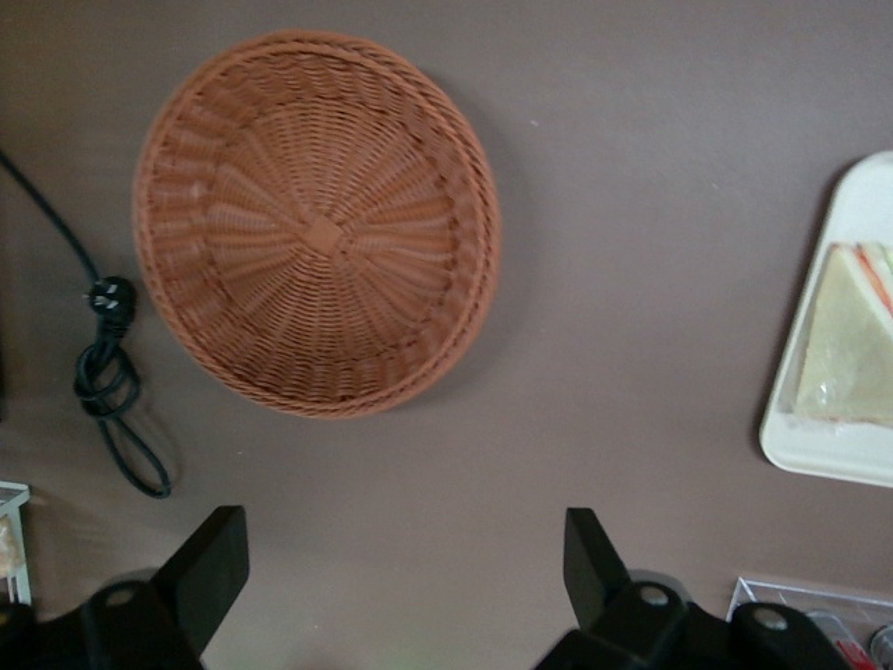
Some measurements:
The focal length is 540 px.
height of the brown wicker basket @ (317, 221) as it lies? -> 5.9 centimeters
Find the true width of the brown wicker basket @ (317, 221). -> 28.7 centimeters
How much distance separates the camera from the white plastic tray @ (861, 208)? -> 41.6 centimeters
